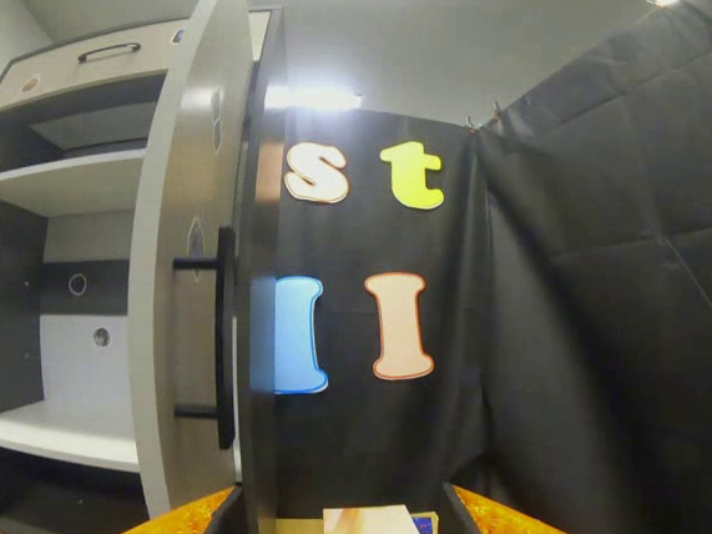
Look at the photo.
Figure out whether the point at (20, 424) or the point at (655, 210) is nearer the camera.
point at (20, 424)
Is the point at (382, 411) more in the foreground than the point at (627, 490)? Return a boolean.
false
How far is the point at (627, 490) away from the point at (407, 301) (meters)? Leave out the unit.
0.762
